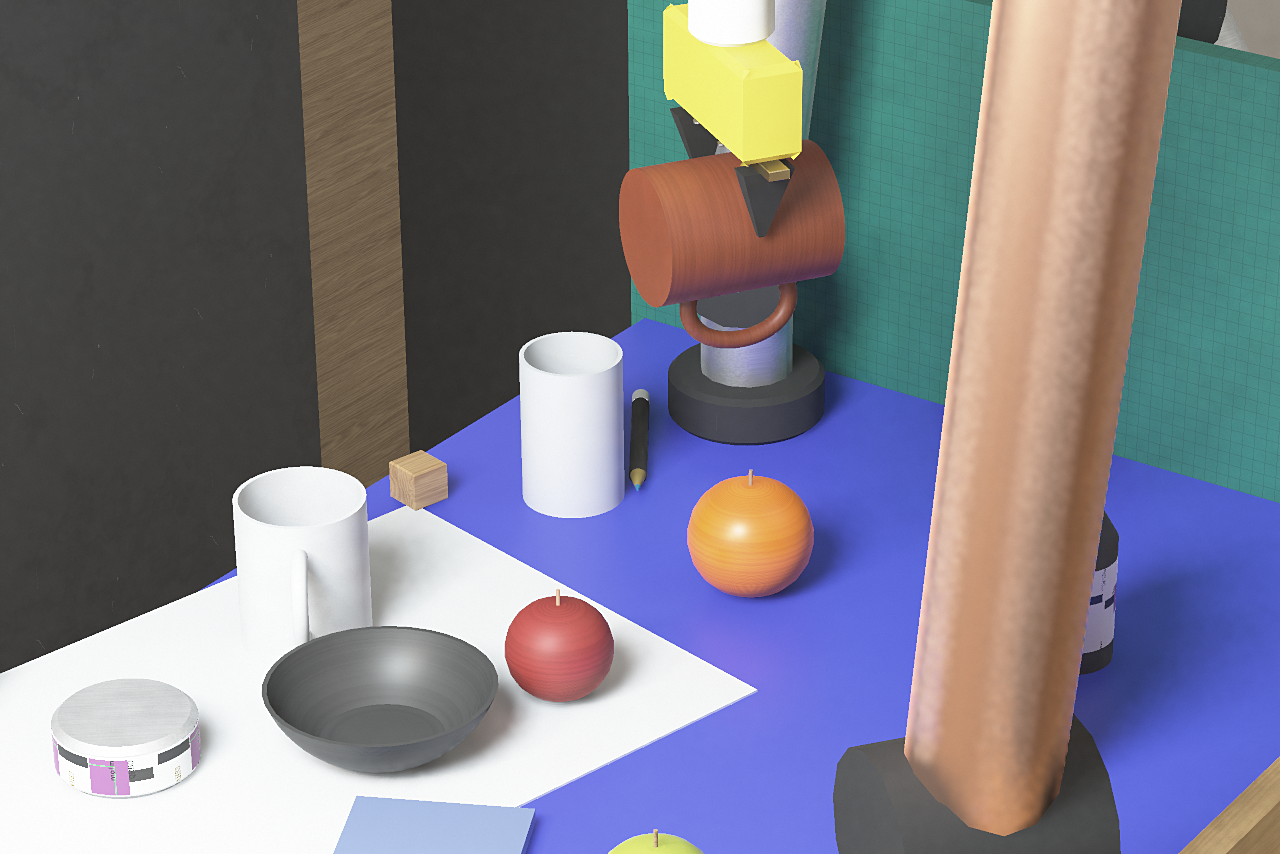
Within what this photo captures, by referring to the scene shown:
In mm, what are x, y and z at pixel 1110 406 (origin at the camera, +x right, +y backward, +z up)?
(212, -1713, 9)

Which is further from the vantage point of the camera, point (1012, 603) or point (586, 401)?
point (586, 401)

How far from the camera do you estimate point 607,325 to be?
4.03 meters

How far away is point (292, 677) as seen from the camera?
7.385 feet

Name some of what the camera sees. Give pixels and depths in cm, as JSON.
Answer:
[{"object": "mug", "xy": [718, 240], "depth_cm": 208.3}]

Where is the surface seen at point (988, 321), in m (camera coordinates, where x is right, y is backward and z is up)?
(0.154, -1.681, 0.047)

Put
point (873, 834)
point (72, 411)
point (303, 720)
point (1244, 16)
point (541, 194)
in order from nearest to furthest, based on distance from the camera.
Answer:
point (873, 834), point (303, 720), point (72, 411), point (541, 194), point (1244, 16)

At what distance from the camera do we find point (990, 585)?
1.76 meters

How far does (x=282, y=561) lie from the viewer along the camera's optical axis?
228.4cm

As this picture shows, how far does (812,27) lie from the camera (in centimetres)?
247.2

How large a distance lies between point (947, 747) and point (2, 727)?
2.240ft

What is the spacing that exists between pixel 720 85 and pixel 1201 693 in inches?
19.93

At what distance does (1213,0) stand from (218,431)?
0.88 metres

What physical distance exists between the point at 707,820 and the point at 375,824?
188mm

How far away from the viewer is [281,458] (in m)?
3.01

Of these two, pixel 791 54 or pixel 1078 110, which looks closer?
pixel 1078 110

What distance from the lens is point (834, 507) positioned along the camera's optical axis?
2.50 meters

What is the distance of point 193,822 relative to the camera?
2.17 m
